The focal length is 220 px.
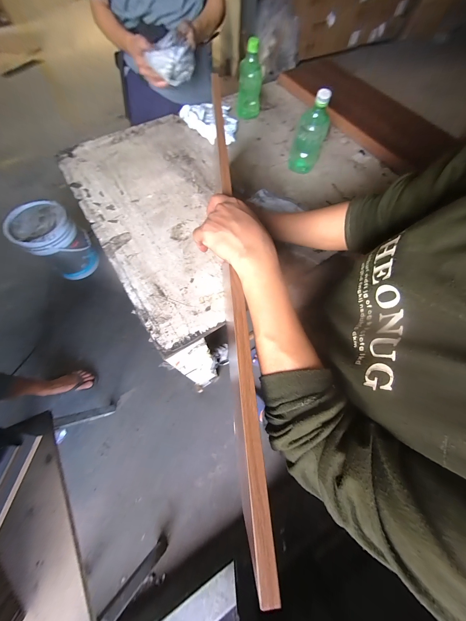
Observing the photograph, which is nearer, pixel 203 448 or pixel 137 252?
pixel 137 252

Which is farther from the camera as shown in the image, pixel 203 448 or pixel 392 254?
pixel 203 448

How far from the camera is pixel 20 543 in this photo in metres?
0.531

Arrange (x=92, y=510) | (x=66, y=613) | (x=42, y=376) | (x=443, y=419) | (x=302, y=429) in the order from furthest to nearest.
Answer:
(x=42, y=376)
(x=92, y=510)
(x=66, y=613)
(x=302, y=429)
(x=443, y=419)

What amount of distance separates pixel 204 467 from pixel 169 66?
151.6 cm

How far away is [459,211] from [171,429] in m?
1.297

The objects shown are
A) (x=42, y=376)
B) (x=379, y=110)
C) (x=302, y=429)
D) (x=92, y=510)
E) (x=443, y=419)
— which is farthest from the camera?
(x=42, y=376)

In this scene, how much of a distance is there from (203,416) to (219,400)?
11.2 cm

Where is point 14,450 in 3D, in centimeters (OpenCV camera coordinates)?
(-46.5, 29.7, 47.4)

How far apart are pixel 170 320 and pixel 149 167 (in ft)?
1.735

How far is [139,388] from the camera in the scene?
1228 millimetres

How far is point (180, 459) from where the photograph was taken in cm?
111.4

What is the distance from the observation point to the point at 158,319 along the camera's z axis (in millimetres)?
510

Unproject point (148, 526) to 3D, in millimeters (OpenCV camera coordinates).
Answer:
(-372, 953, 985)

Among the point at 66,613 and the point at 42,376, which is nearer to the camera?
the point at 66,613

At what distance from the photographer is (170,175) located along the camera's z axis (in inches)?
27.59

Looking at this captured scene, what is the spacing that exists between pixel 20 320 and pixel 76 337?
32.8 centimetres

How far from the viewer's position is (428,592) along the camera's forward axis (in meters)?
0.136

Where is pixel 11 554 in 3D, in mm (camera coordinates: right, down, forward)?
(-521, 572, 524)

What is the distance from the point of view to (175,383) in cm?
123.3

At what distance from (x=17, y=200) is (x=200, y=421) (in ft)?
7.182

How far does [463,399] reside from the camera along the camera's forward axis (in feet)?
0.456

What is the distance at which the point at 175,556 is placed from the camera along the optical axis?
957mm
